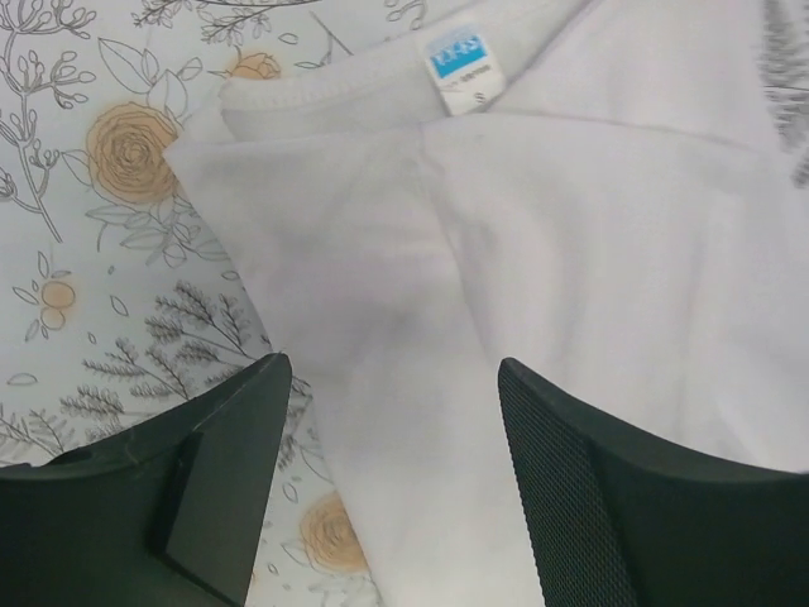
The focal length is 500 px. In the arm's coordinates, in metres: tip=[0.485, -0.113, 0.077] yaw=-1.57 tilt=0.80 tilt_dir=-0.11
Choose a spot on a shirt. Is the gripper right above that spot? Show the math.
Shirt: at (569, 253)
Where the gripper would land: (376, 338)
Gap right in the picture ≈ 0.083 m
Gap up in the picture ≈ 0.036 m
Picture right, in the arm's axes = (cos(yaw), sin(yaw)) = (cos(-1.57), sin(-1.57)) = (0.001, -1.000)
Picture up, in the arm's axes = (-sin(yaw), cos(yaw)) = (1.000, 0.001)
Move = gap right × picture right + gap up × picture up = 0.083 × (0.001, -1.000) + 0.036 × (1.000, 0.001) = (0.036, -0.083) m
Target = tip + move = (0.485, -0.113) + (0.036, -0.083) = (0.521, -0.196) m
Distance to move = √(0.036² + (-0.083)²) = 0.090 m
Lined up (within 0.02 m)? 0.090 ≥ 0.02, so no
